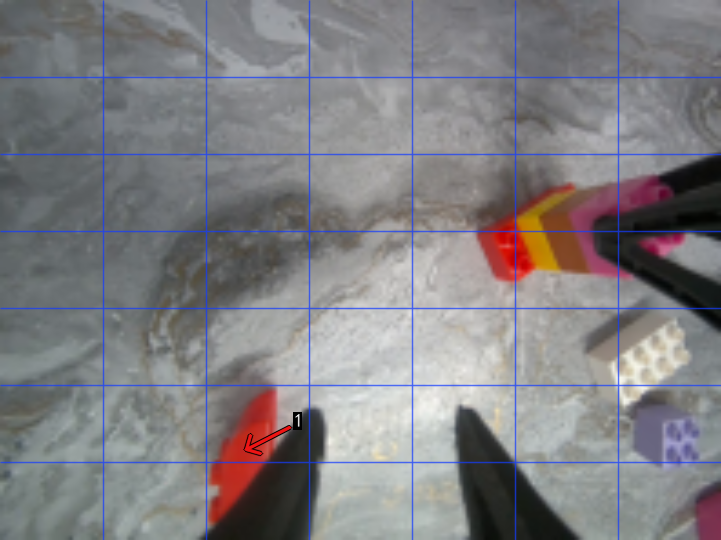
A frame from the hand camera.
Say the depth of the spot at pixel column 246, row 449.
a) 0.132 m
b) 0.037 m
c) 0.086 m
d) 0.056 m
a
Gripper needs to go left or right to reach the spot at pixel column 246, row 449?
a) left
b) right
a
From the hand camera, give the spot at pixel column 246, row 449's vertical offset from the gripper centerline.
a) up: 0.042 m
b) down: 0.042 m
b
